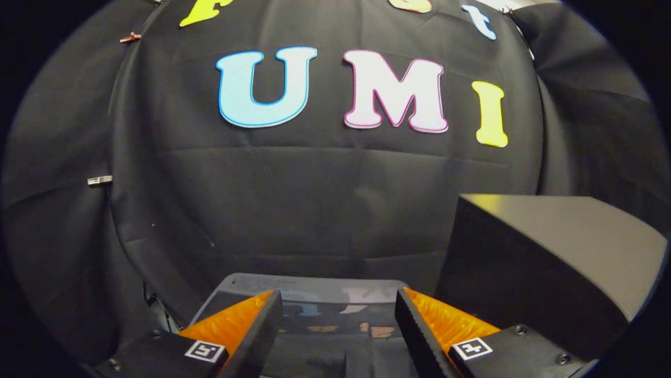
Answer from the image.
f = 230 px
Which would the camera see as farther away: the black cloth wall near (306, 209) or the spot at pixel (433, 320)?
The black cloth wall near (306, 209).

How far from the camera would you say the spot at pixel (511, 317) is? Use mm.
136 mm.

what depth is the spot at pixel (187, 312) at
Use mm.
714 mm.

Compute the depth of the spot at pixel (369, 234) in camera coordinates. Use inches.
28.6 in.

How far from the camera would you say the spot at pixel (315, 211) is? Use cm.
69.8 cm.

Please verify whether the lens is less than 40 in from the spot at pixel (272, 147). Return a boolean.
True

